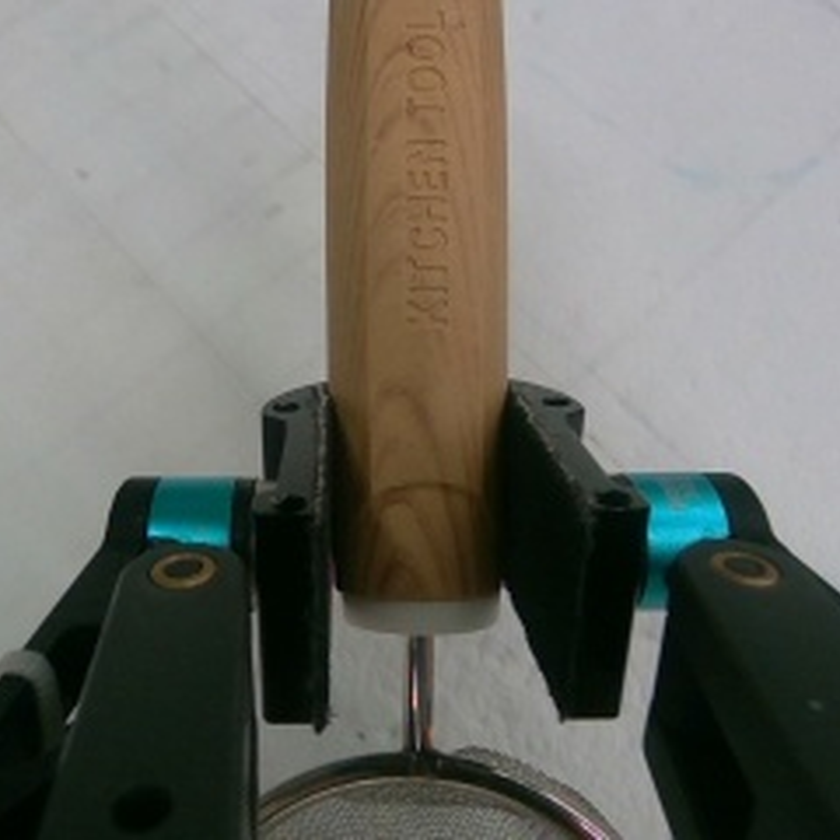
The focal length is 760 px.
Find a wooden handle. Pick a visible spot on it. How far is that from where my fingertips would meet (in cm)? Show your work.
Where the fingertips would meet: pixel (395, 463), depth: about 11.2 cm
Wooden handle: pixel (414, 106), depth: about 9.4 cm
Ahead = object depth - fingertip depth = 9.4 - 11.2 = -1.8 cm
Right of the fingertips: about 0.1 cm
Down from the fingertips: about -4.5 cm
Straight-line distance = sqrt(ahead^2 + right^2 + down^2) = sqrt((-1.8)^2 + 0.1^2 + (-4.5)^2) = 4.8 cm
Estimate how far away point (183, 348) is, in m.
0.156
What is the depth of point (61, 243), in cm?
16.4
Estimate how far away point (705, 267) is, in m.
0.166
